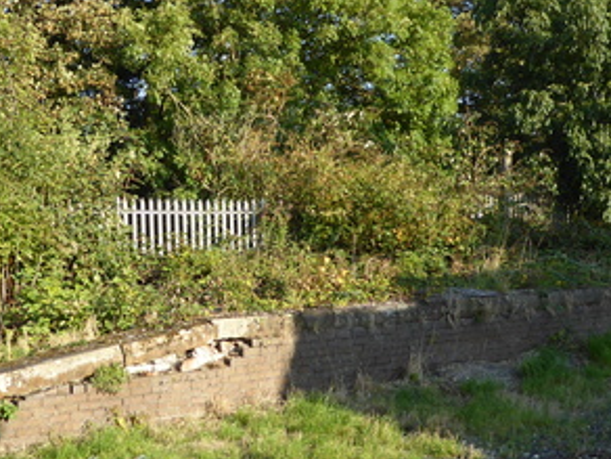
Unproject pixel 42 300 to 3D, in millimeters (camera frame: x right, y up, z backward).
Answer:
(-2574, -698, -8675)

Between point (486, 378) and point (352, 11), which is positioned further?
point (352, 11)

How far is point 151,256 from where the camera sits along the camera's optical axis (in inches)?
419

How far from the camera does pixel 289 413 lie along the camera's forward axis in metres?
8.47

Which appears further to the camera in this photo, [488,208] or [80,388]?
[488,208]

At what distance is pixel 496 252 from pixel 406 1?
9389mm

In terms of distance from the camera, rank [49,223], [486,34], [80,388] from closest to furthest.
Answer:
[80,388]
[49,223]
[486,34]

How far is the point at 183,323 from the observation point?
8.76 meters

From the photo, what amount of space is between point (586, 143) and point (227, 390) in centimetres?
1027

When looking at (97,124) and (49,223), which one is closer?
(49,223)

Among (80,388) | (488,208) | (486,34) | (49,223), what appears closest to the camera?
(80,388)

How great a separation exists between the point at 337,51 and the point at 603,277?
8.49m

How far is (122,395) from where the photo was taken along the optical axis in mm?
7922

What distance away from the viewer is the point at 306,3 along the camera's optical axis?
63.1 feet

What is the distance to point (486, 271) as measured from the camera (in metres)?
12.7

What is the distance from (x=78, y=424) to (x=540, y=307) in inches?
263

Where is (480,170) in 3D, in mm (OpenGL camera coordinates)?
(2594, 878, -14459)

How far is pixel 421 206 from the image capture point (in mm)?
12329

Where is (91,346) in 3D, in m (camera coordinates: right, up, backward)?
(-1.93, -1.06, -8.03)

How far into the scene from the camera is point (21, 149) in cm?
945

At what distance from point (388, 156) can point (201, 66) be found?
4736mm

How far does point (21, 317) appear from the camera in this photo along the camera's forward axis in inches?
343

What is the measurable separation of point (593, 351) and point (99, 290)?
6362 millimetres
